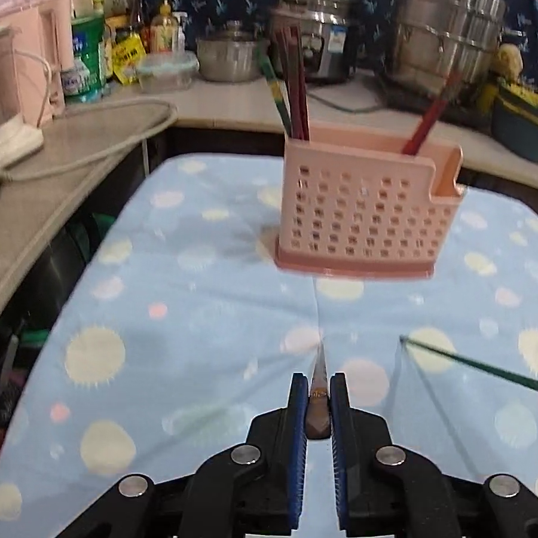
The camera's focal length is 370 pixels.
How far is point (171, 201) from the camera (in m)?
0.46
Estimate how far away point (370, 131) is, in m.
0.35
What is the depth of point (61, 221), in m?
0.33
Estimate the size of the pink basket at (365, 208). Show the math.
Real span ≈ 15.9 cm
Edge pixels: (364, 277), (377, 130)
Span in pixels = √((377 − 364)² + (277 − 130)²) = 148 px
